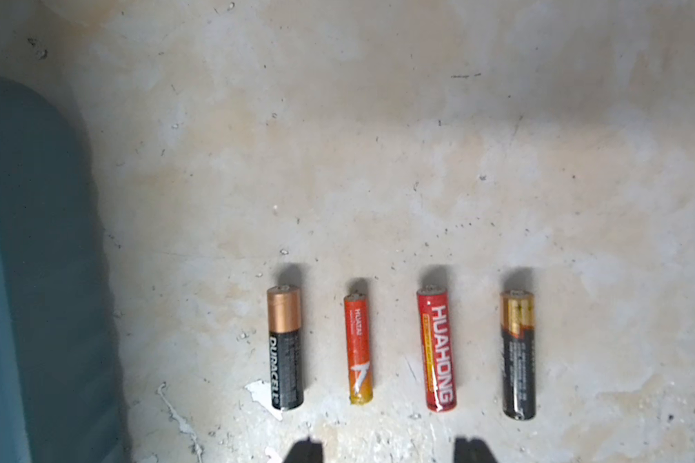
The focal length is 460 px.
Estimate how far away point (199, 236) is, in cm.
20.6
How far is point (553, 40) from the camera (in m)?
0.195
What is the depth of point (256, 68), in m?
0.200
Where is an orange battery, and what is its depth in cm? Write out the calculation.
Position in the image: (356, 302)
Edges: (355, 293), (361, 404)
Apparent size = sqrt((361 - 355)**2 + (404 - 293)**2) = 111 px
True size ~ 4.5 cm
Depth = focal length * true size / apparent size = 460 * 4.5 / 111 = 18.6 cm
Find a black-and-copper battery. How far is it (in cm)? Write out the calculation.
Position in the image: (282, 296)
Edges: (283, 284), (287, 409)
Apparent size = sqrt((287 - 283)**2 + (409 - 284)**2) = 125 px
True size ~ 5.0 cm
Depth = focal length * true size / apparent size = 460 * 5.0 / 125 = 18.4 cm
